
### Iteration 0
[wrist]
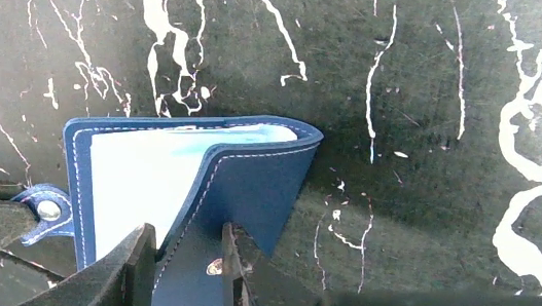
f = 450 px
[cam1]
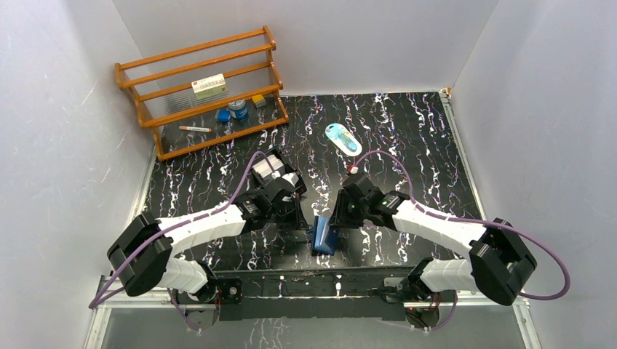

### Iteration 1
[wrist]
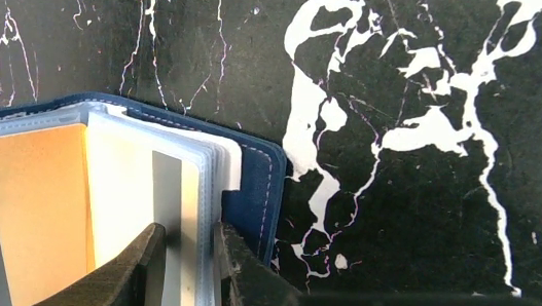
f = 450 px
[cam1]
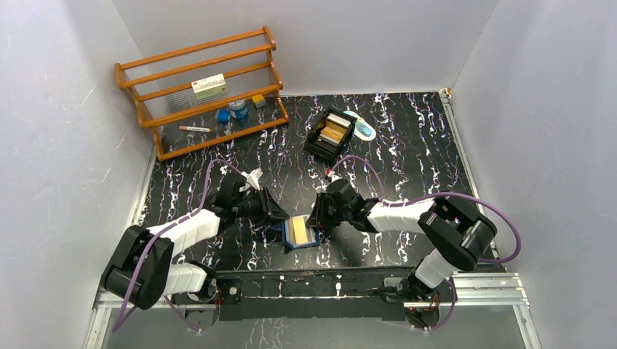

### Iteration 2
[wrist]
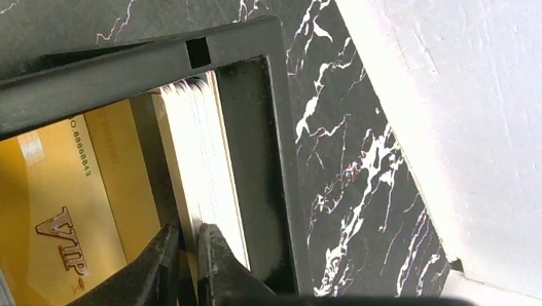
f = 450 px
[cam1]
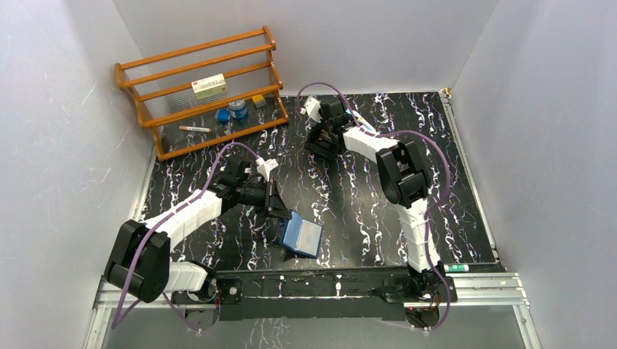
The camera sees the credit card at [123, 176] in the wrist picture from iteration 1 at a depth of 151 mm.
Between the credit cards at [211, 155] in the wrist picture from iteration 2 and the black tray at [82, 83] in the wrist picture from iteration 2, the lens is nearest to the black tray.
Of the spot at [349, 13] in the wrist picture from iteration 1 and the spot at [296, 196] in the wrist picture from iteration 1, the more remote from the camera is the spot at [296, 196] in the wrist picture from iteration 1.
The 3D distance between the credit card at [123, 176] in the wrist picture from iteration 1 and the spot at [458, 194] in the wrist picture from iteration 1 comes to 103 mm.
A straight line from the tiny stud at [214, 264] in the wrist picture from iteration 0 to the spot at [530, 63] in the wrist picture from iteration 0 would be 116 mm long.
